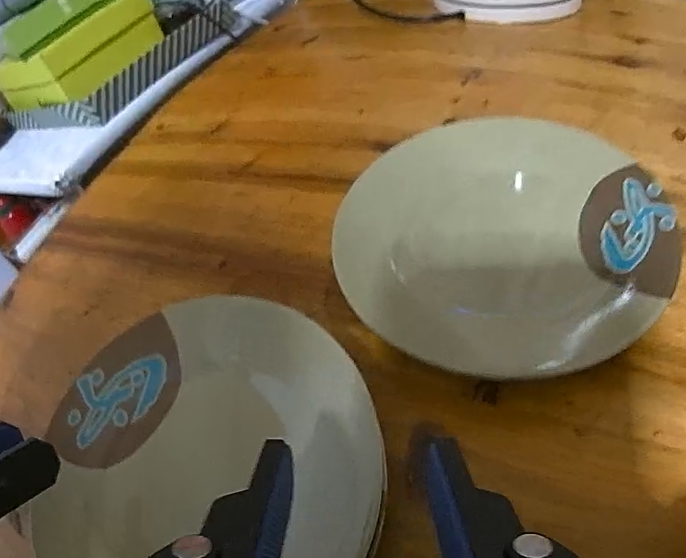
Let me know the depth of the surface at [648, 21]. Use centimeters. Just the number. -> 33.4
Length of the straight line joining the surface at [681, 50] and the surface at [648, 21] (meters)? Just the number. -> 0.064
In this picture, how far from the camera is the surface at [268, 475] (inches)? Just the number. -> 3.9
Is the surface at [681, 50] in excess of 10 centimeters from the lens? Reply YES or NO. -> YES
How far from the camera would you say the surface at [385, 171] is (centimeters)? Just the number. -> 23.4
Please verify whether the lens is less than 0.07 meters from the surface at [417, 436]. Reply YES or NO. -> NO
